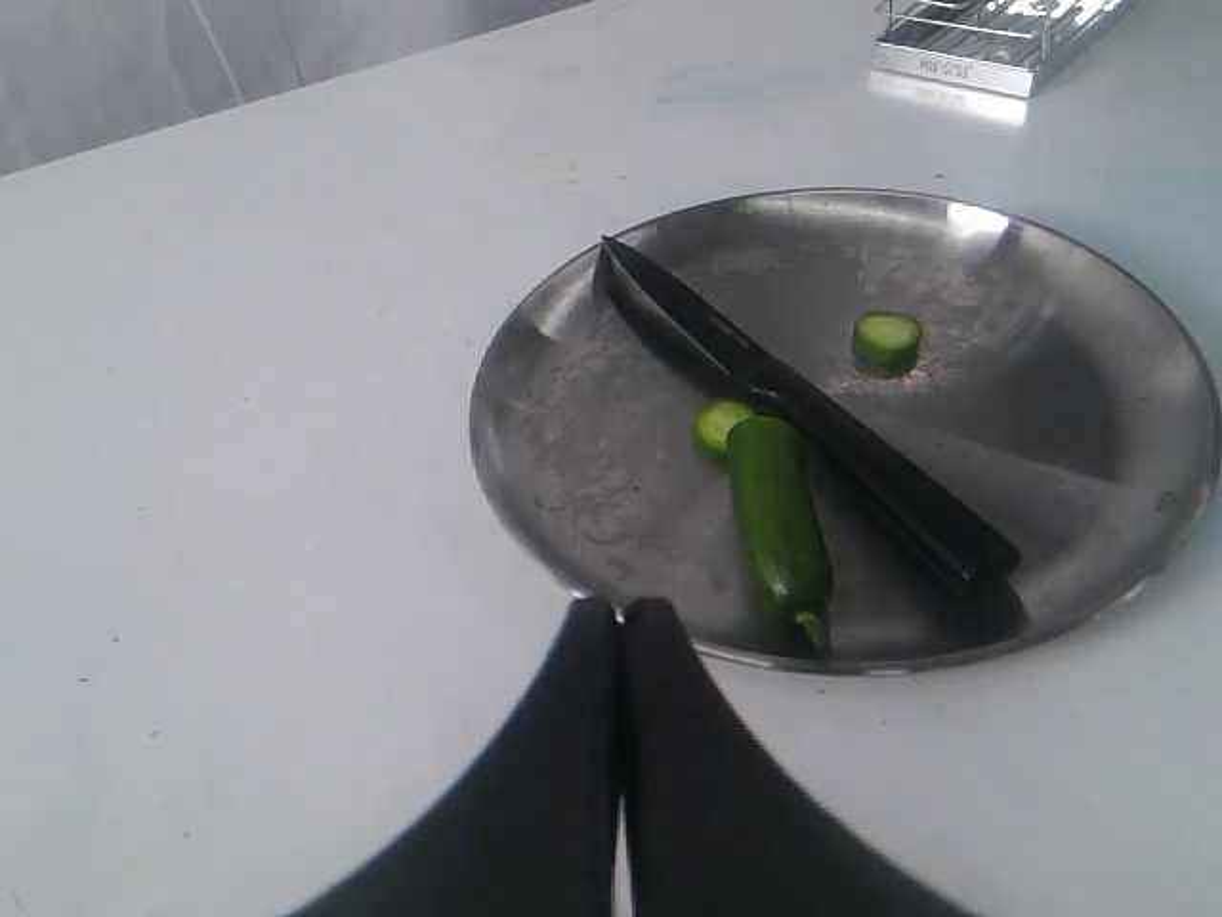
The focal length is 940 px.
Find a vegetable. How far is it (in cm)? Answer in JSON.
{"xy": [781, 512], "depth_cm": 28.0}
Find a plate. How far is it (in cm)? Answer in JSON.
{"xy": [575, 461], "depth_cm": 32.8}
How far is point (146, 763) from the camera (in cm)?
26.0
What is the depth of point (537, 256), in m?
0.446
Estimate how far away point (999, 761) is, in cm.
23.4
